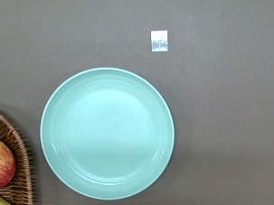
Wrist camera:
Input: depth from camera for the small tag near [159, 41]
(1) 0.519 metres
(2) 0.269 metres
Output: (1) 0.519 metres
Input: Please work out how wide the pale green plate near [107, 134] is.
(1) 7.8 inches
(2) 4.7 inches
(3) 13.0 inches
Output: (1) 7.8 inches
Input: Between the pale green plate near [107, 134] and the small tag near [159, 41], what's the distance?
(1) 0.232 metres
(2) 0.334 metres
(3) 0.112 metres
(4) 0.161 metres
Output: (4) 0.161 metres
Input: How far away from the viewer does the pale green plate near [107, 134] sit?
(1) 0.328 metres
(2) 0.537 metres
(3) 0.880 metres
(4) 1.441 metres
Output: (2) 0.537 metres
